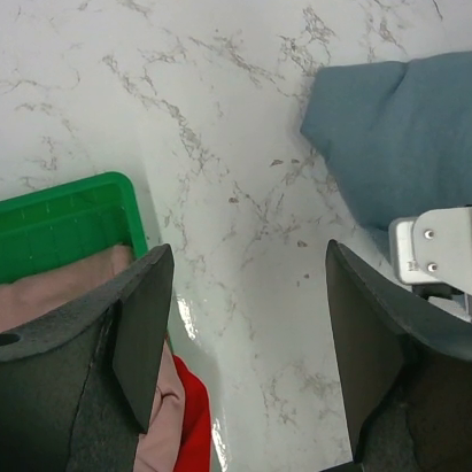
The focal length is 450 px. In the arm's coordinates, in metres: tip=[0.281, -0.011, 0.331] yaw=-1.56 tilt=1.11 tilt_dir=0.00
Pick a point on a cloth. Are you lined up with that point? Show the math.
Cloth: at (195, 448)
Spot straight below the gripper: (242, 288)
Gap right in the picture: about -0.037 m
Gap up in the picture: about -0.126 m
Picture right, in the arm's axes = (cos(yaw), sin(yaw)) = (cos(-1.56), sin(-1.56)) = (0.011, -1.000)
Picture up, in the arm's axes = (-sin(yaw), cos(yaw)) = (1.000, 0.011)
Move = gap right * picture right + gap up * picture up = -0.037 * (0.011, -1.000) + (-0.126) * (1.000, 0.011) = (-0.126, 0.036) m
Goal = tip + move = (0.281, -0.011) + (-0.126, 0.036) = (0.155, 0.025) m
Distance to move = sqrt((-0.126)^2 + 0.036^2) = 0.131 m
Lined up (within 0.02 m)? 0.131 >= 0.02, so no
